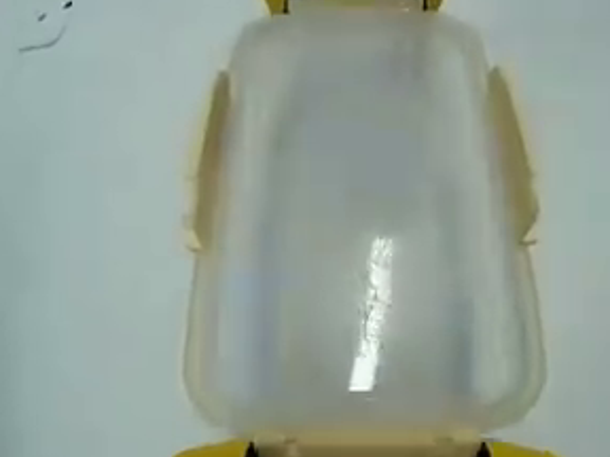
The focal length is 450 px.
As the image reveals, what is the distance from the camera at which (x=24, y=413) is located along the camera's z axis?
241 mm

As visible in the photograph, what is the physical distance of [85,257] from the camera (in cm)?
27.1

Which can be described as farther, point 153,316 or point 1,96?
point 1,96

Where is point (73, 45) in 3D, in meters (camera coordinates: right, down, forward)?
(-0.221, -0.168, 0.353)

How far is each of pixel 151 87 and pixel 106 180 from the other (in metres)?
0.078

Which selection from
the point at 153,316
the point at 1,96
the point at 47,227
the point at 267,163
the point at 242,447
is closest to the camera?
the point at 242,447

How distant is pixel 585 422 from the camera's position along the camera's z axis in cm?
19.1

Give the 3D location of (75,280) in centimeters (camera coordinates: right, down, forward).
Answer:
(-15.2, 3.3, 26.7)

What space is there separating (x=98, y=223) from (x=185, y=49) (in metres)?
0.147

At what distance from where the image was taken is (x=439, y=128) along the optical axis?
0.166m

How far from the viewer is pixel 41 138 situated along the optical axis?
1.039ft

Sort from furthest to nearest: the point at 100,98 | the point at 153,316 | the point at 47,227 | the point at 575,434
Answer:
the point at 100,98 → the point at 47,227 → the point at 153,316 → the point at 575,434

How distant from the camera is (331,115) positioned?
6.84 inches

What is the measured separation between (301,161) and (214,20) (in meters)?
0.227

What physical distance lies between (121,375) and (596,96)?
361mm

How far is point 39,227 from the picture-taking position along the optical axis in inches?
11.28

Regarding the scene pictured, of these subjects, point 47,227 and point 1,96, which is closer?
point 47,227

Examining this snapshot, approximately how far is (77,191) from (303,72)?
19.9cm

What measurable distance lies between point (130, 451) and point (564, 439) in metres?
0.243

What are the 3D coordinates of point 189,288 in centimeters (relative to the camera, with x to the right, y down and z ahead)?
(-6.7, 3.4, 25.2)

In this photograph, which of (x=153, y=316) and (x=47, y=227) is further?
(x=47, y=227)

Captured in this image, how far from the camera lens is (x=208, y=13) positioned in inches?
13.12

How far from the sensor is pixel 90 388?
240 millimetres
